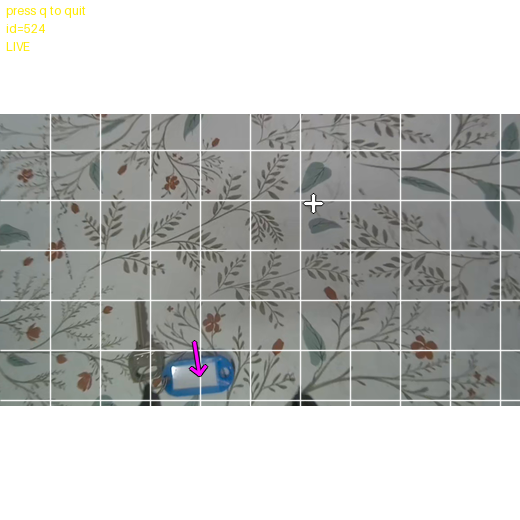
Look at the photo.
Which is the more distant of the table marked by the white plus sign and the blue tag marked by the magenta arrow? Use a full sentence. Out of the table marked by the white plus sign and the blue tag marked by the magenta arrow, the one further from the camera is the table.
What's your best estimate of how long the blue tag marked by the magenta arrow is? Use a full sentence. The physical length of the blue tag marked by the magenta arrow comes to roughly 5 cm.
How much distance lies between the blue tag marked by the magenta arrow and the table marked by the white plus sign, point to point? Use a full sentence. The estimated distance from the table marked by the white plus sign to the blue tag marked by the magenta arrow is 14 cm.
